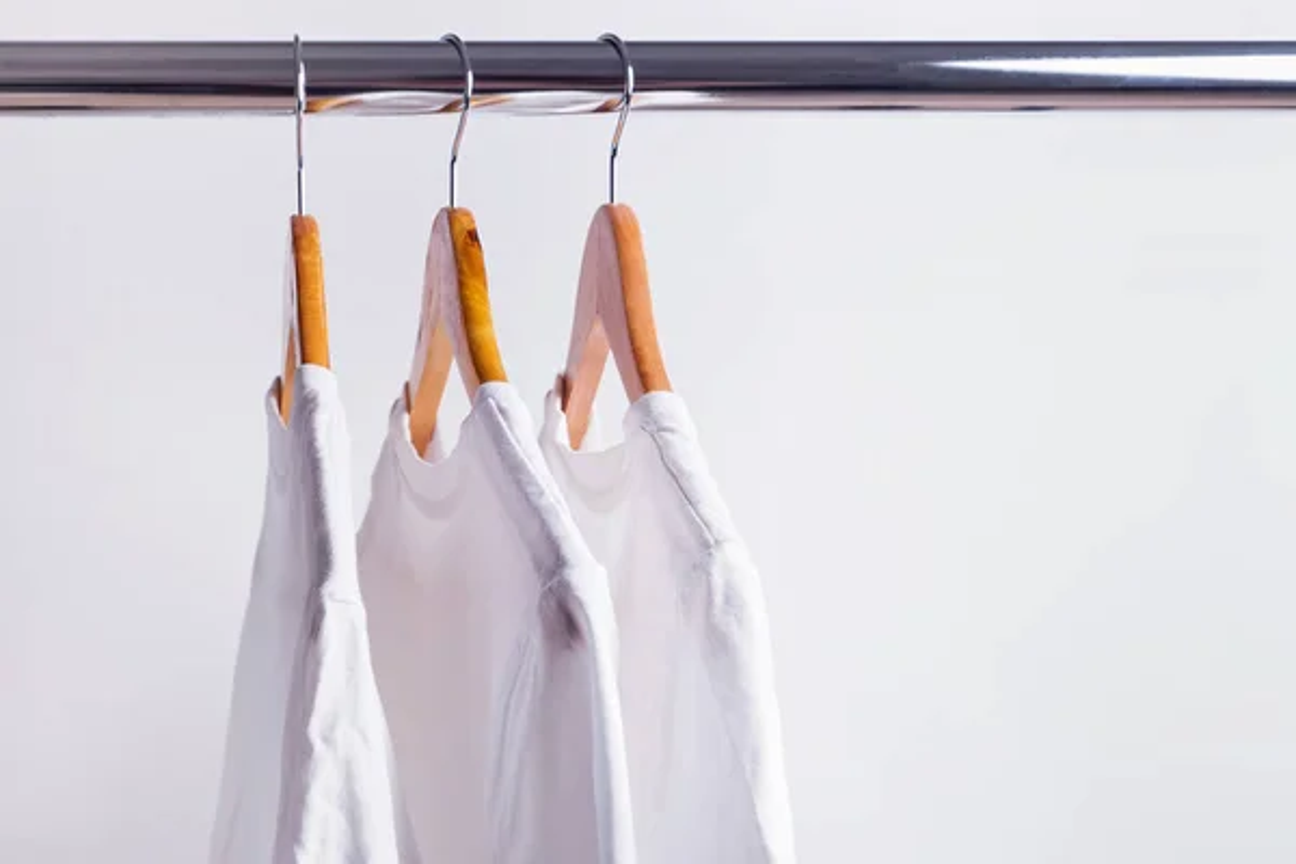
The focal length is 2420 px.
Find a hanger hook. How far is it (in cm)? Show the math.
Pixel: (301, 119)
Edges: (299, 35), (303, 214)
Span in the image = √((303 - 299)² + (214 - 35)²) = 179 px
Actual span ≈ 7.4 cm
Depth = focal length · actual span / span in the image = 2420 · 7.4 / 179 = 100.0 cm
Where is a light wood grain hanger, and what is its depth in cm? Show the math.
Pixel: (454, 301)
Edges: (424, 452), (459, 37)
Span in the image = √((459 - 424)² + (452 - 37)²) = 416 px
Actual span ≈ 17.9 cm
Depth = focal length · actual span / span in the image = 2420 · 17.9 / 416 = 104.1 cm
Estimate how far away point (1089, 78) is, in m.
1.066
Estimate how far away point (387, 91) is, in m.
1.019
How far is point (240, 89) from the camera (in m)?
1.002
